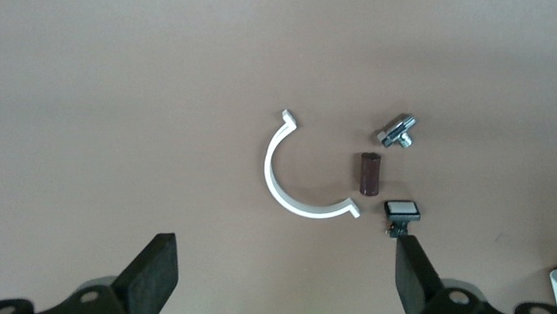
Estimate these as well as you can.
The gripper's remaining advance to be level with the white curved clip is 40 centimeters.
